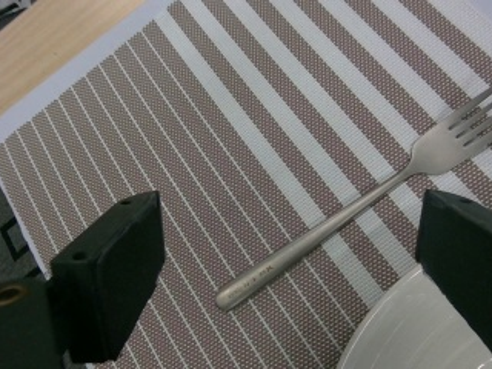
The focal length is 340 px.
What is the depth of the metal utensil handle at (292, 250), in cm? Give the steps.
Real size ≈ 12.8 cm
Edge pixels: (217, 304), (405, 170)
Size in pixels = √((405 - 217)² + (304 - 170)²) = 231 px
Distance = focal length · real size / size in pixels = 340 · 12.8 / 231 = 18.8 cm
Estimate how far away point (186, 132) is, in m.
0.22
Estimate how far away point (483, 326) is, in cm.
7.3
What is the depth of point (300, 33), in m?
0.21
